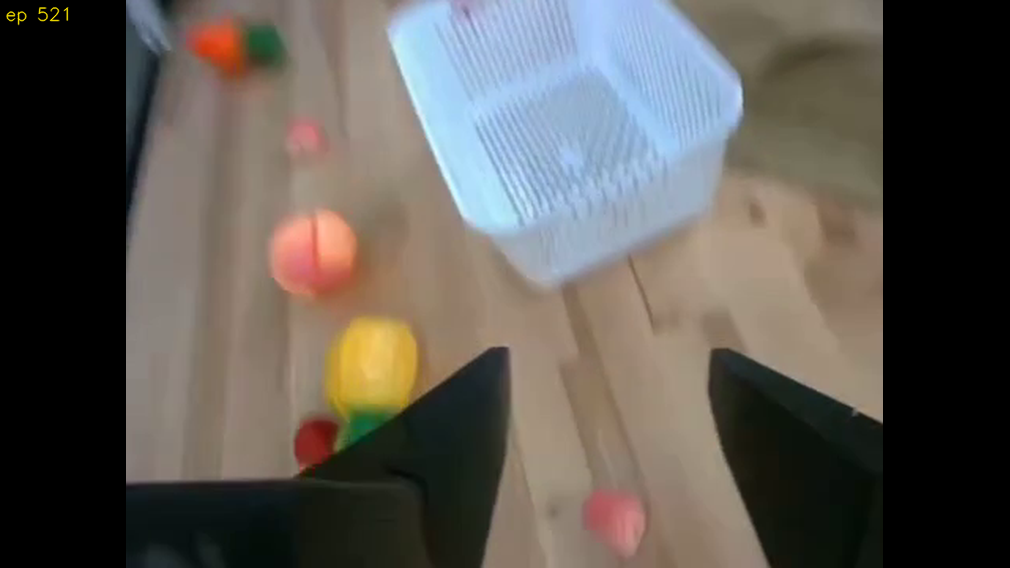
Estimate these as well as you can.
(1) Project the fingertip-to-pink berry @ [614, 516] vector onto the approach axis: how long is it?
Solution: Ignoring sideways offset, the pink berry @ [614, 516] is ahead of the fingertips along the gripper's pointing direction by 9.4 cm.
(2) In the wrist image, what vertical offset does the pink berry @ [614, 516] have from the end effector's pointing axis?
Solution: Measured in the wrist cam image, the pink berry @ [614, 516]'s vertical distance from the end effector's aim line is 13.5 cm down.
